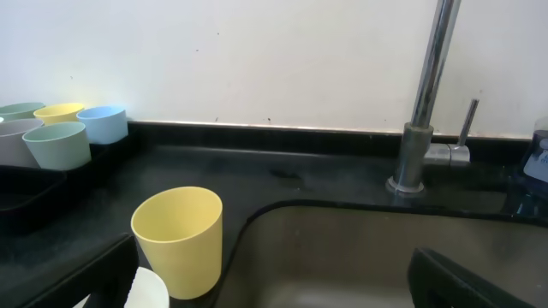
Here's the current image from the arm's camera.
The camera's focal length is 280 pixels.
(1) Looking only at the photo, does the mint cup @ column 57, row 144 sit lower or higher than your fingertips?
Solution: Higher.
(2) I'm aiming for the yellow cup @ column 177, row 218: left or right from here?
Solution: Left.
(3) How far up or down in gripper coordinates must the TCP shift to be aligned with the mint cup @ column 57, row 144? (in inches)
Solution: Down by 4 inches.
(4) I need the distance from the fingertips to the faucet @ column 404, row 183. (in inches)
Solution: 14 inches.
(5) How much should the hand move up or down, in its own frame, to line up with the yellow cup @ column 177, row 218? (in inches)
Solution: Down by 4 inches.
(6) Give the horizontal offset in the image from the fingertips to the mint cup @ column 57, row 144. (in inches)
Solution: Left by 12 inches.
